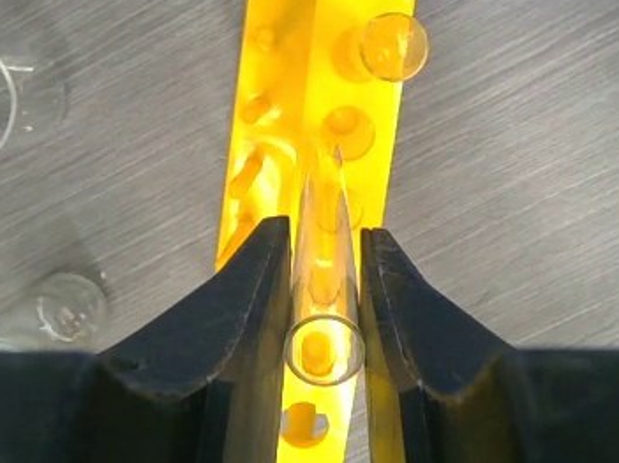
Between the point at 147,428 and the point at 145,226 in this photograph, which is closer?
the point at 147,428

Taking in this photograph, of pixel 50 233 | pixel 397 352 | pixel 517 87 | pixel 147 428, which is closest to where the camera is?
pixel 147 428

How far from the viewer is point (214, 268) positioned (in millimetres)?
385

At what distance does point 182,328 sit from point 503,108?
1.006ft

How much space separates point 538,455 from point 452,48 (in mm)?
345

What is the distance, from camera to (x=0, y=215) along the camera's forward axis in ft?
1.247

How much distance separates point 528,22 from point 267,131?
5.85 inches

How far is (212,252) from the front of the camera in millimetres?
383

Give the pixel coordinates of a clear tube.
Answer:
[327,284]

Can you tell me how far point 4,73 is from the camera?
0.354 meters

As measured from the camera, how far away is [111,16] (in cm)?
35.3

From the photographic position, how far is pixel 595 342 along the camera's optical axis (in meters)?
0.391

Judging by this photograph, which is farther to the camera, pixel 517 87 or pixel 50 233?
pixel 50 233

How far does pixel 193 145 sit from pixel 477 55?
0.519 ft

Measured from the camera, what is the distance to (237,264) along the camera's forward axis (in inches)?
4.55

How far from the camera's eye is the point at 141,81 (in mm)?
361

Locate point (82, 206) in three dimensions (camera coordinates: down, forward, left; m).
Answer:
(-0.014, 0.378, 0.123)

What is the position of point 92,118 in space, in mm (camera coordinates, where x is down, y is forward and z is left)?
(-60, 367, 115)
